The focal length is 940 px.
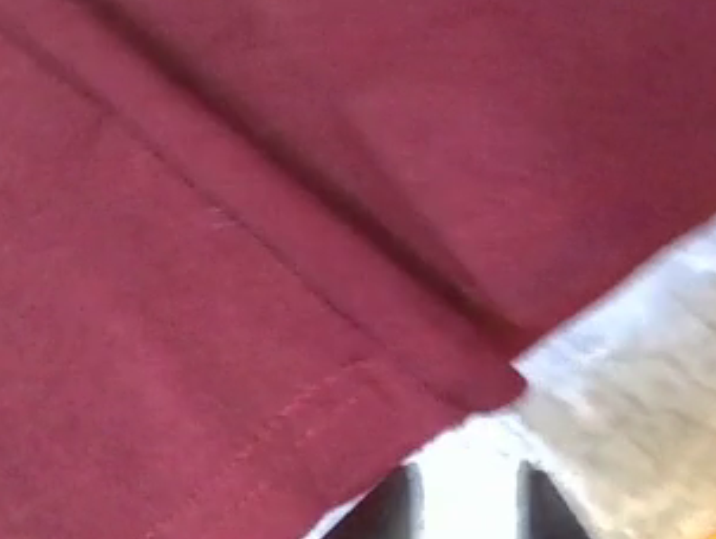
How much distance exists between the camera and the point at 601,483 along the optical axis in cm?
19.0

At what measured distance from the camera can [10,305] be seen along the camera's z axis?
167 mm

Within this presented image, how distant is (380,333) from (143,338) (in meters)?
0.041

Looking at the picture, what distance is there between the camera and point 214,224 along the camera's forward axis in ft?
0.515

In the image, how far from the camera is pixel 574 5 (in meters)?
0.133

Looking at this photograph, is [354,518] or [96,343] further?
[96,343]

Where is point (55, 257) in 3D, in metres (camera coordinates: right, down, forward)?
(-0.048, -0.001, 0.161)

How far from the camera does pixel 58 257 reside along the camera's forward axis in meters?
0.161

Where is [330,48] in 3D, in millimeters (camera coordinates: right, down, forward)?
(-3, -31, 140)

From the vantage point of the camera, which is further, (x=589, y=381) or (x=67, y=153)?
(x=589, y=381)

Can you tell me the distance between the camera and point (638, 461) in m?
0.186

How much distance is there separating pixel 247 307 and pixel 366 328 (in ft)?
0.068

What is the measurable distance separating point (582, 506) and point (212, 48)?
0.393ft

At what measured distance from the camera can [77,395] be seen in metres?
0.179

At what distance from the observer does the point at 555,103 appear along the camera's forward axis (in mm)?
141

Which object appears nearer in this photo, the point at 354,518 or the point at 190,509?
the point at 354,518

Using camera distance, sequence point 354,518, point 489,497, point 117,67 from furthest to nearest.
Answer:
1. point 489,497
2. point 117,67
3. point 354,518

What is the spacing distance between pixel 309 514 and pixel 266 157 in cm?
8.2

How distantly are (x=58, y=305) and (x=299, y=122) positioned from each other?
54mm

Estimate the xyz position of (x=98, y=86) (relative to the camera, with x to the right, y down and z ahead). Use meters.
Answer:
(-0.037, -0.026, 0.145)

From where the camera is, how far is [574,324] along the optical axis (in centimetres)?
16.6

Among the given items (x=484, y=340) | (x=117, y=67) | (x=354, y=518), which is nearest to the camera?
(x=354, y=518)
